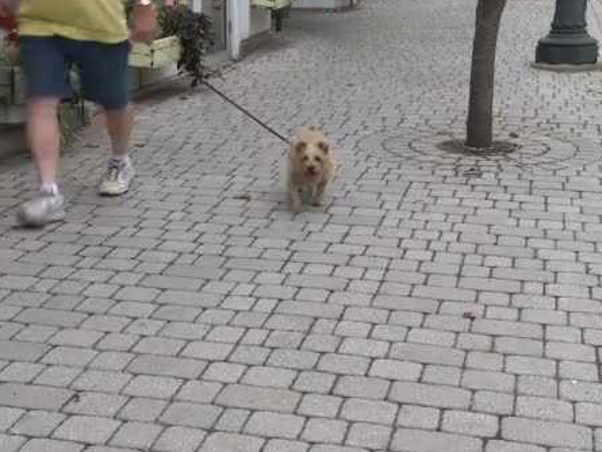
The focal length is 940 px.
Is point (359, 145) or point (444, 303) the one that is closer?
point (444, 303)

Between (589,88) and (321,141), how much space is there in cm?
527

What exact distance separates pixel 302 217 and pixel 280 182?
2.67ft

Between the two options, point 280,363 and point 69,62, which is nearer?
point 280,363

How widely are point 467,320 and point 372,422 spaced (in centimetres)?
111

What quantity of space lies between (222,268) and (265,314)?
2.17 feet

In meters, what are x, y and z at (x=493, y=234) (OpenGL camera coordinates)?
(1.12, -0.05, -5.54)

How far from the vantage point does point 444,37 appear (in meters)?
14.4

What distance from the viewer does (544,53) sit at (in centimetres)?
1149

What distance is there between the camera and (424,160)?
283 inches

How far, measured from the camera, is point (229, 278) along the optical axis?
15.8 feet

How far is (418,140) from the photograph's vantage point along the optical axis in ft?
25.8

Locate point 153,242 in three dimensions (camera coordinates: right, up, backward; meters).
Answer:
(-0.84, -0.10, -5.32)

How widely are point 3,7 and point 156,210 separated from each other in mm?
1580

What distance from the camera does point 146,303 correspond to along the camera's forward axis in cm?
446

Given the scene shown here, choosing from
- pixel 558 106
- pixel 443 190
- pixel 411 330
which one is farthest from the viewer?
pixel 558 106

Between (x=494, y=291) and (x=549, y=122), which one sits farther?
(x=549, y=122)

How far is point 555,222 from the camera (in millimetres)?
5751

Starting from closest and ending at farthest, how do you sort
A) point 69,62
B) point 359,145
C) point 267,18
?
point 69,62 → point 359,145 → point 267,18

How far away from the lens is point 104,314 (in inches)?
170

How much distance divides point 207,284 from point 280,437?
154 cm

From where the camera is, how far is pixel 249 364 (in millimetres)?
3859

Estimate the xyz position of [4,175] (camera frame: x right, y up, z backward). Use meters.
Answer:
(-2.09, 0.36, -6.56)
